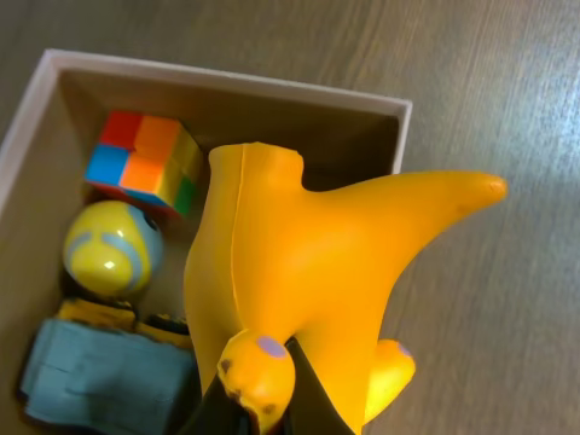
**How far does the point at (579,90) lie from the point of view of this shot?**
26.7 centimeters

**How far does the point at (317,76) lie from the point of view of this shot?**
29.2 centimeters

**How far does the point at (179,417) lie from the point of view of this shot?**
18.3 centimeters

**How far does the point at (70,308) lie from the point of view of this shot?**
22.8 centimeters

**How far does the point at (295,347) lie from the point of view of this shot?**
8.5 centimeters

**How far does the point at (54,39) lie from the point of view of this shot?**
33.3 centimeters

